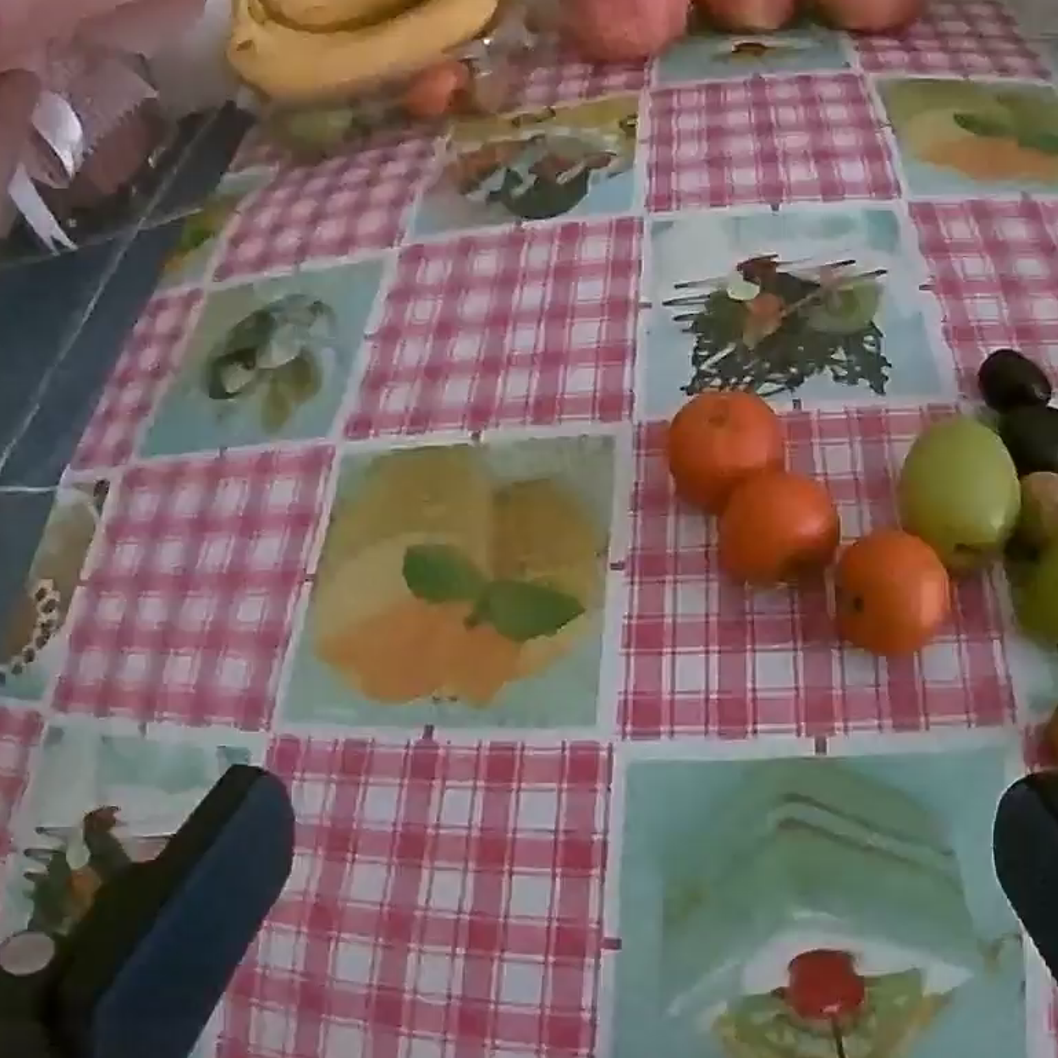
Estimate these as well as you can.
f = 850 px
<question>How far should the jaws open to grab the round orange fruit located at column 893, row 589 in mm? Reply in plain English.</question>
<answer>35 mm</answer>
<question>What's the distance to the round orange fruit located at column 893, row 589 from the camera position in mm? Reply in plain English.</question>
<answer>That's 235 mm.</answer>
